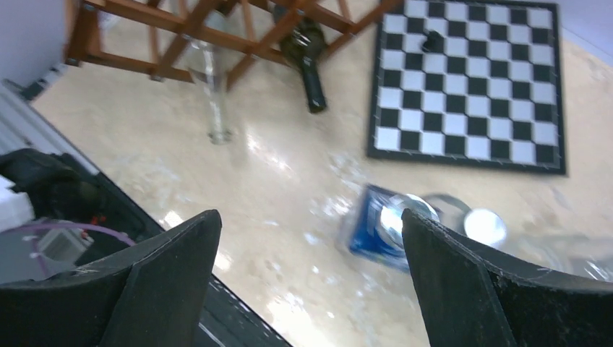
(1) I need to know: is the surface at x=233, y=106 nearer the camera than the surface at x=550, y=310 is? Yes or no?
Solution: No.
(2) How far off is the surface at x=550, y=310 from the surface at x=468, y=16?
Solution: 62.5cm.
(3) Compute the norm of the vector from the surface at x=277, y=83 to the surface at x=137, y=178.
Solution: 29.1cm.
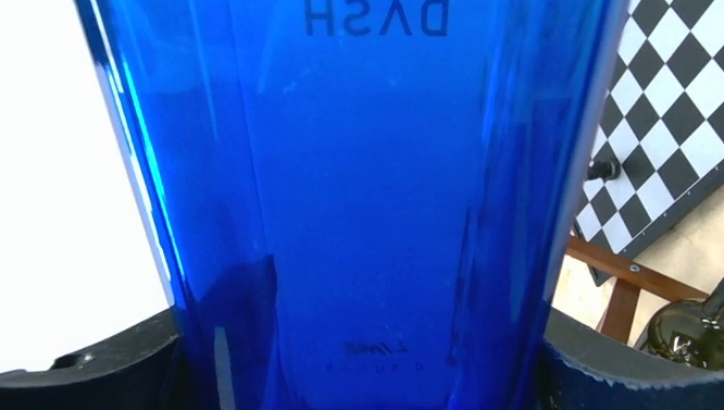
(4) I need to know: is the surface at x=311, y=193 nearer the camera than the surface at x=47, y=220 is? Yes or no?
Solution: Yes.
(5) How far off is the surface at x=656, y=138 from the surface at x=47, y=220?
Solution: 72.9cm.
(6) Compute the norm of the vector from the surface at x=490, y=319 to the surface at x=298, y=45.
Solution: 5.6cm.
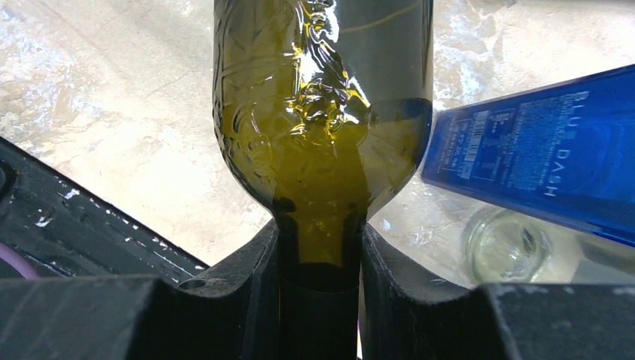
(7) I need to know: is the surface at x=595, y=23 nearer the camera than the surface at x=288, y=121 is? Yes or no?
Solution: No.
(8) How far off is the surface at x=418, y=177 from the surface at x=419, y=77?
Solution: 17.0cm.
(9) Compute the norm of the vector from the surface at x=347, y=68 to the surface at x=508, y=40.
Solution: 23.0cm.
